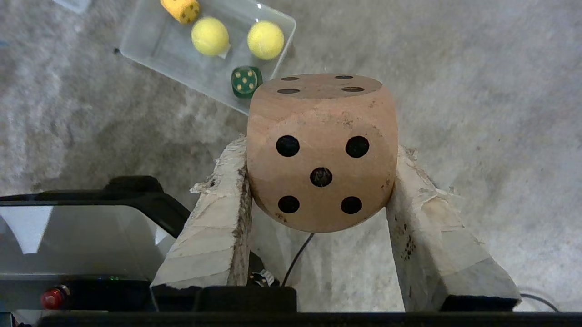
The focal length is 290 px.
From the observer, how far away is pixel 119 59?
58.3 cm

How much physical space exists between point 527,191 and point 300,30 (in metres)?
0.545

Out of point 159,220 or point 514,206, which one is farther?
point 514,206

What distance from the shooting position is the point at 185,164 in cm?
60.0

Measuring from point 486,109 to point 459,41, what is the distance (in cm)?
13.9

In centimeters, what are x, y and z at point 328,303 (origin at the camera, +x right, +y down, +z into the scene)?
(7.7, 29.3, 61.9)

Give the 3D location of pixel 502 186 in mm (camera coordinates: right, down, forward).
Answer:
(415, 41, 572)

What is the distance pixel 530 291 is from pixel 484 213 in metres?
0.194

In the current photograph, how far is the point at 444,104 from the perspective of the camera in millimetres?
556

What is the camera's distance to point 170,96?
23.06 inches

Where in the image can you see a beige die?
[322, 152]

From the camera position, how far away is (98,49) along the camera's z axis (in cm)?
58.4

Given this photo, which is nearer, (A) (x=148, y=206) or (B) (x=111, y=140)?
(A) (x=148, y=206)

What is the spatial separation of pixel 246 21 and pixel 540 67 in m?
0.558

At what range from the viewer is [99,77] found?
0.590 meters

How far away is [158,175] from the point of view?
606 millimetres

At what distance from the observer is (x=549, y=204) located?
574mm
